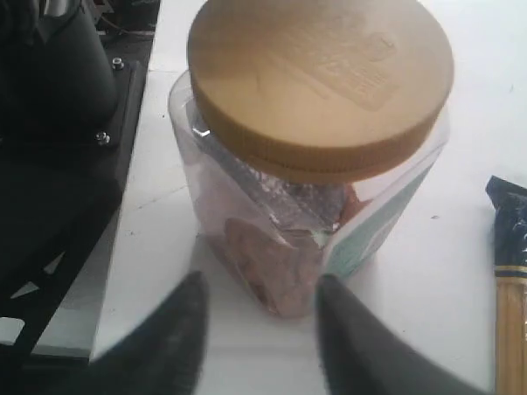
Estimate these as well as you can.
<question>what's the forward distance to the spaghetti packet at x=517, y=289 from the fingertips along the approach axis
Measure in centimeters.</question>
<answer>11.2</answer>
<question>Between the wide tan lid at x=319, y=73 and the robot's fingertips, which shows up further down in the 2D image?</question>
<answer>the robot's fingertips</answer>
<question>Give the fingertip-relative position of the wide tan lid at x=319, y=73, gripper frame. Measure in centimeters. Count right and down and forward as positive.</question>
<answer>[+2.0, -5.8, +4.6]</answer>
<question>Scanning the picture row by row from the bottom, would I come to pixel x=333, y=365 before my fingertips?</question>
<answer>yes</answer>
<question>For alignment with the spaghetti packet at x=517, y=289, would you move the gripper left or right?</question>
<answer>right</answer>
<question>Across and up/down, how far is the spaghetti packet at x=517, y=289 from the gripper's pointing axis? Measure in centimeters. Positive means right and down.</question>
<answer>[+15.0, +6.9]</answer>
